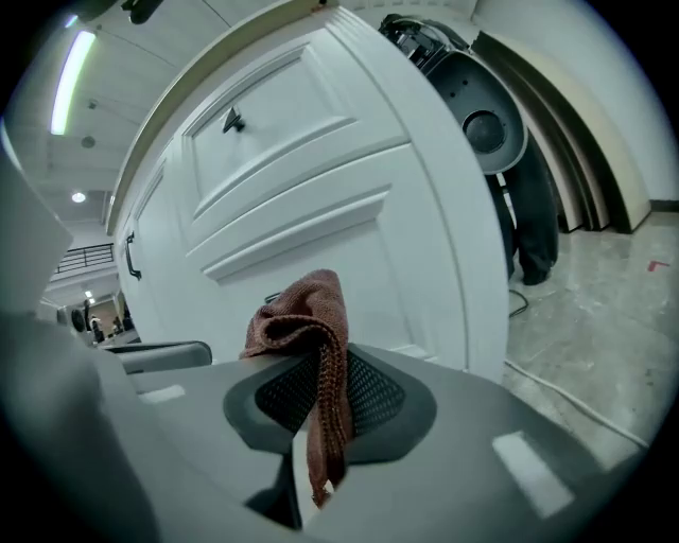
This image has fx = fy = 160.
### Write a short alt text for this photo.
A fisheye view of a gripper holding a brown cloth in front of a white panelled cabinet.

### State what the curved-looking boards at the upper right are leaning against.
A white wall

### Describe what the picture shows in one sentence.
A grey gripper with dark textured pads holds a crumpled brown cloth near white panelled cabinet doors, with dark equipment and leaning boards to the right on a shiny floor.

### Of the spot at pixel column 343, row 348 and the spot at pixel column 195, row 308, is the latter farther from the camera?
Yes.

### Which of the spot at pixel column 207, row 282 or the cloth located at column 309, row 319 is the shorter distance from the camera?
The cloth located at column 309, row 319.

